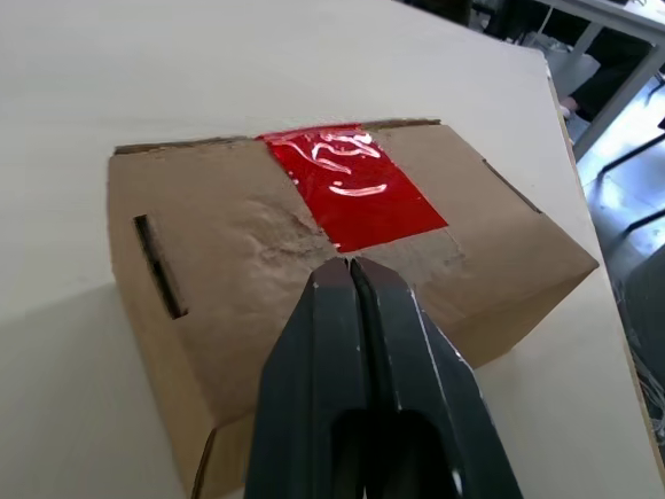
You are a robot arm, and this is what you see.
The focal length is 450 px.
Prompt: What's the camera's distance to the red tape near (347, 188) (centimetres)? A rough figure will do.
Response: roughly 14 cm

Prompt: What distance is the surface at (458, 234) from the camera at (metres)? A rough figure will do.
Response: roughly 0.14 m

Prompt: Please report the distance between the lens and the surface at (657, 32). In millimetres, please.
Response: roughly 1042 mm

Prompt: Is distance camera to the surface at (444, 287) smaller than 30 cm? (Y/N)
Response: Y

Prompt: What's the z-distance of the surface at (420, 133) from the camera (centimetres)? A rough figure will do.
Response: roughly 18 cm

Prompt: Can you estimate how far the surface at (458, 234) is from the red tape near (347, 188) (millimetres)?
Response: roughly 37 mm

